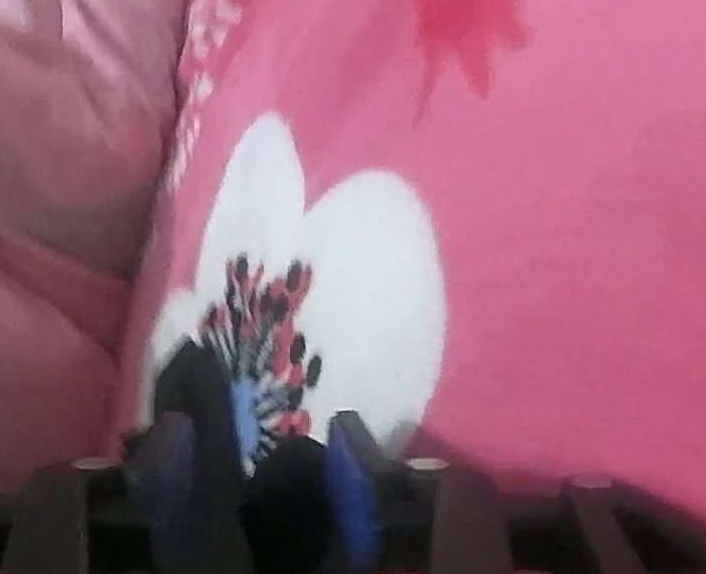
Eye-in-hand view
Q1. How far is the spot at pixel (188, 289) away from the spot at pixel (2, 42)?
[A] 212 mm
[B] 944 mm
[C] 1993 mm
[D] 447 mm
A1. [A]

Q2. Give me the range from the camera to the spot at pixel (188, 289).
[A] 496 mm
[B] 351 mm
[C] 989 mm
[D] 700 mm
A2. [B]

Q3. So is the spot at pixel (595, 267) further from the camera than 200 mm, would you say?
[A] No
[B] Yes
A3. [A]

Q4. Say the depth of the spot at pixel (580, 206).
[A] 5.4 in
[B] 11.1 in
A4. [A]

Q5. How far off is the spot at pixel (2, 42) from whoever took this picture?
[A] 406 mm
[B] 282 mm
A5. [A]

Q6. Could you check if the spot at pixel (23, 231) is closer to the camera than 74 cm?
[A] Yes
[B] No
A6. [A]

